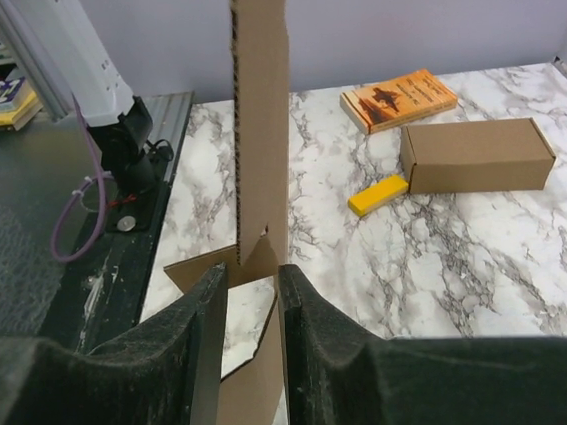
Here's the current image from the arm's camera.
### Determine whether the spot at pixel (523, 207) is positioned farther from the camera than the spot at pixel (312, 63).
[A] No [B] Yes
A

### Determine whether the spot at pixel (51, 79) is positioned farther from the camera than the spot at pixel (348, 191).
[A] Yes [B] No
A

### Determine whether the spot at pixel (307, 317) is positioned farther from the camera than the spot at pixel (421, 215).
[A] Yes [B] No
B

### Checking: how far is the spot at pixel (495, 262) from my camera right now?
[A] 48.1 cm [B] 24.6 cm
A

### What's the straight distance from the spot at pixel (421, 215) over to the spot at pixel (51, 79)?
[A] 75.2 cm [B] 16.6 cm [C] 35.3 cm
A

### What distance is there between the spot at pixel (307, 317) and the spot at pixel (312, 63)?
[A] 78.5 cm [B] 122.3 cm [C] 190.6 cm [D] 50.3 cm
A

